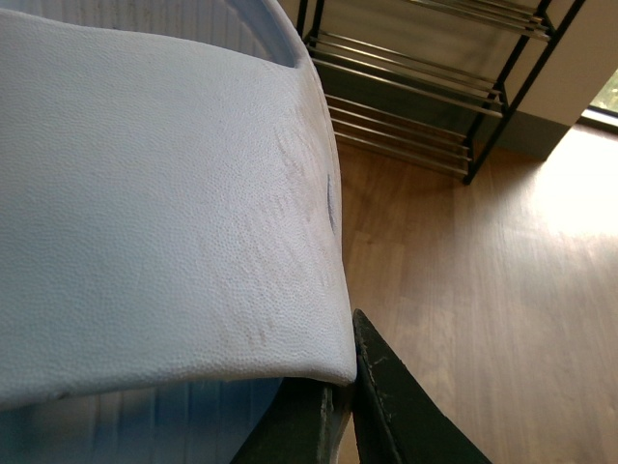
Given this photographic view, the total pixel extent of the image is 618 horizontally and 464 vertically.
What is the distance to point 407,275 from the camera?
711 millimetres

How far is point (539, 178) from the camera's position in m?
1.030

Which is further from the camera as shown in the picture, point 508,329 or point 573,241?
point 573,241

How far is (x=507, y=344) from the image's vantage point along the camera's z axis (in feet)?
2.167

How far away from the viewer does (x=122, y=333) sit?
54mm

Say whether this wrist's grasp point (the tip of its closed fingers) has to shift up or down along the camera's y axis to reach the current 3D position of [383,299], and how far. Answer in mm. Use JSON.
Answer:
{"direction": "down", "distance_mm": 86}

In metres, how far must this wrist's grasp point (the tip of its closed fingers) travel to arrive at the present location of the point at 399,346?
0.553

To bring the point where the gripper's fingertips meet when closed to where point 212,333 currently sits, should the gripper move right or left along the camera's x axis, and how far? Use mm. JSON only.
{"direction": "left", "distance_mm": 22}

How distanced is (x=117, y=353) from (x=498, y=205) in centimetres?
97.7

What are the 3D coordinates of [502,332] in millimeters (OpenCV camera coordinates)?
(341, 169, 674)

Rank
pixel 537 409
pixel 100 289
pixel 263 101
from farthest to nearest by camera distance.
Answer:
pixel 537 409 → pixel 263 101 → pixel 100 289

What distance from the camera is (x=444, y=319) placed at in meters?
0.666

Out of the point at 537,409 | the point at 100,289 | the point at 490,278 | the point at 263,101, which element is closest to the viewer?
the point at 100,289

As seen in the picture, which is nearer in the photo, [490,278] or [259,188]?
[259,188]

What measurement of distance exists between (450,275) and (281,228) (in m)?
0.721

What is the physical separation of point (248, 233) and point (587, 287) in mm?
931

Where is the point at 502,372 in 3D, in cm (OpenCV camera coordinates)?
(31.6, 22.3, 62.4)

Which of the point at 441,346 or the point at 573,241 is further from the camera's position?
the point at 573,241

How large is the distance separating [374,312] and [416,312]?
0.079 m

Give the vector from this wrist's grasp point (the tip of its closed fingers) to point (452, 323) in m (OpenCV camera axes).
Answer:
(0.240, 0.128, 0.563)

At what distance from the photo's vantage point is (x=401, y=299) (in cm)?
67.4

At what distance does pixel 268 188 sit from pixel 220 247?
0.015 meters

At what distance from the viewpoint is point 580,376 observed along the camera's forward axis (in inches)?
25.35

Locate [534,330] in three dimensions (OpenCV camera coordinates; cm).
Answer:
(40.7, 16.9, 69.0)

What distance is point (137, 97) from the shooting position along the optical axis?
0.226 feet

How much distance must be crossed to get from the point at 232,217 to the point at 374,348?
37 mm

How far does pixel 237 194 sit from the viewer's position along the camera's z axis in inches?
2.59
